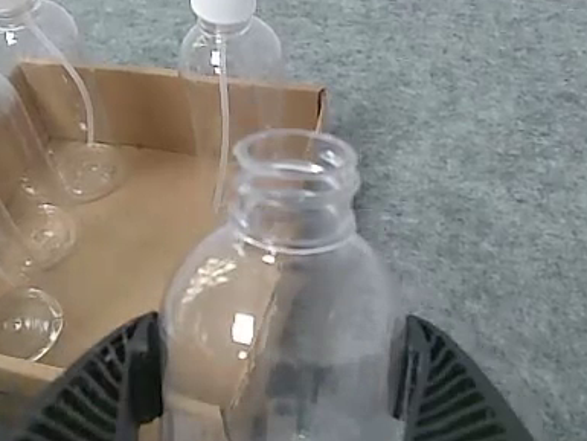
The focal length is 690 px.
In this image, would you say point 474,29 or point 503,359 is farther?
point 474,29

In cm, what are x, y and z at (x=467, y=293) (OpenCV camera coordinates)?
(7.4, 3.1, 29.5)

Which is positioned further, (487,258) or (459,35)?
(459,35)

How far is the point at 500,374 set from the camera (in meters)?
0.274

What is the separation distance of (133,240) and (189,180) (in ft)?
0.142

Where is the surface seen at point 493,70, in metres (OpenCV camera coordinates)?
(0.110, -0.082, 0.380)

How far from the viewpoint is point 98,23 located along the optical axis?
1.526 feet

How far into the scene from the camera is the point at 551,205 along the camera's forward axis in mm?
322

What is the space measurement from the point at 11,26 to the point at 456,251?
210 millimetres

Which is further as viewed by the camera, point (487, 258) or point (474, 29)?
point (474, 29)

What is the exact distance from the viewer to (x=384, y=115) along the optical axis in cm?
36.4

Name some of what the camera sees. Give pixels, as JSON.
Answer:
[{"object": "uncapped bottle", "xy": [279, 356]}]

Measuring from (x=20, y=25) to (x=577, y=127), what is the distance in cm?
26.8

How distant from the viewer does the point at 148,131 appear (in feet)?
1.153

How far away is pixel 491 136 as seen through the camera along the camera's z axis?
35.0 cm

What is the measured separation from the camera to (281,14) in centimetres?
42.6

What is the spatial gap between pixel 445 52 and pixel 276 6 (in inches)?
4.41

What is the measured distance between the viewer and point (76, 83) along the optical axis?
0.319 m
